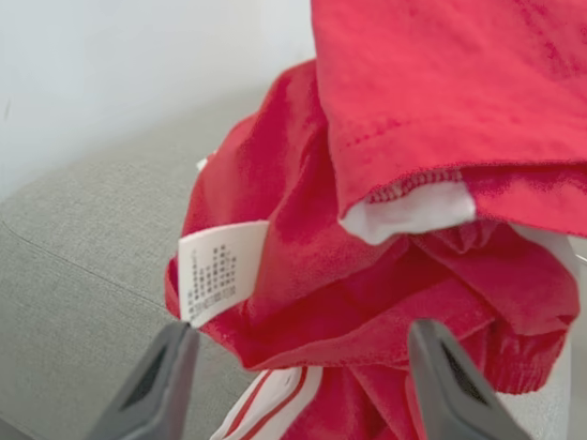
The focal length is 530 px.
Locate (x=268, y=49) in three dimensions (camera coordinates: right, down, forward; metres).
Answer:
(-0.048, -0.327, 1.067)

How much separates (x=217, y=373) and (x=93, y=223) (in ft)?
0.66

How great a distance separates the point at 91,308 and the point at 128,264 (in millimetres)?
48

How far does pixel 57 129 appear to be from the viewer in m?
0.66

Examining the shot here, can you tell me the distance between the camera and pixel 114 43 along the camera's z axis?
0.70 metres

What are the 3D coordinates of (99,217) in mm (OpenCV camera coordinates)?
(-180, -2, 488)

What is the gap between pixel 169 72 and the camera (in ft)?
2.71

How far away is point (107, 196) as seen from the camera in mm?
510

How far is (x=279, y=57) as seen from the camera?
1114 millimetres

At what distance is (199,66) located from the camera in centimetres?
88.5

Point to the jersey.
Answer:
(462, 102)

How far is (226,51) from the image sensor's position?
3.088 feet

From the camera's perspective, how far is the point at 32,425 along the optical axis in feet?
1.58

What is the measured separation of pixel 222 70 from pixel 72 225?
53.9 centimetres
